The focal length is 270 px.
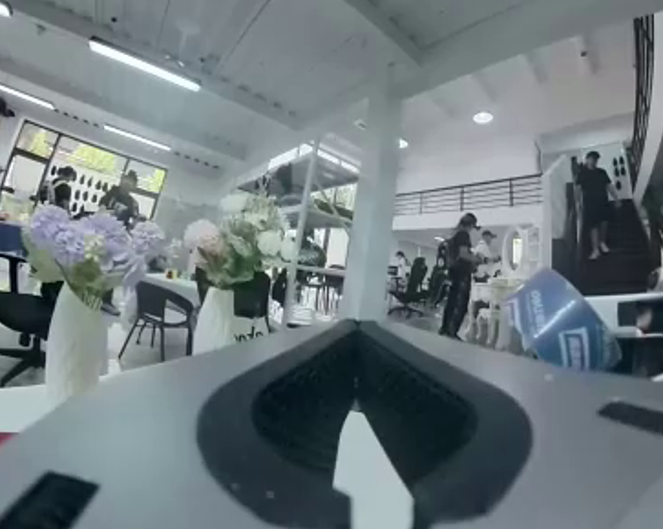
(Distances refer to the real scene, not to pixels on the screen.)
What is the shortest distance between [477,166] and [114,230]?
25.598ft

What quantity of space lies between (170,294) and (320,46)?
2447 mm

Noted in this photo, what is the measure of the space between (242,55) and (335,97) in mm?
1113

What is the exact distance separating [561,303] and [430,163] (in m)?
7.758

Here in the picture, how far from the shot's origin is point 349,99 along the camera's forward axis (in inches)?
97.78

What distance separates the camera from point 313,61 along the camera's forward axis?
215.2 cm

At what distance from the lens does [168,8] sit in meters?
1.532

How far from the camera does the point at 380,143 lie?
2.041 metres

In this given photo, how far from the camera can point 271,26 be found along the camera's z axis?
174.5cm

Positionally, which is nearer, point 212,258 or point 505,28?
point 212,258

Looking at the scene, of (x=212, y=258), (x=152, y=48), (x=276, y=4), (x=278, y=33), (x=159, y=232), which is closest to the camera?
(x=159, y=232)

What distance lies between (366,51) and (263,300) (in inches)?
87.05

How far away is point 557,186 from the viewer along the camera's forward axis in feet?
10.130

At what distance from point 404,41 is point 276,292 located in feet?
7.077

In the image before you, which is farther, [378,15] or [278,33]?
[278,33]

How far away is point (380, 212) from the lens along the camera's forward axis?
6.792 feet

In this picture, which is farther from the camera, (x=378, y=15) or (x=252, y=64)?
(x=252, y=64)

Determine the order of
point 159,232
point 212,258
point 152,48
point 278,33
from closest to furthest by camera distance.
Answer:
point 159,232 < point 212,258 < point 278,33 < point 152,48

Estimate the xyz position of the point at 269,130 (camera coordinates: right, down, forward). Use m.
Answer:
(-0.967, -1.968, 3.749)

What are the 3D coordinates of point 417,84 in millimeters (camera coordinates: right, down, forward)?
(727, -1491, 1917)

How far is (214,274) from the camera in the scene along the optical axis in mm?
506

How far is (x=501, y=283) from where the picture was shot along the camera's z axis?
123.72 inches

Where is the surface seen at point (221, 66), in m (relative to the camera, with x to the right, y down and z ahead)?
(-1.242, -2.056, 2.366)
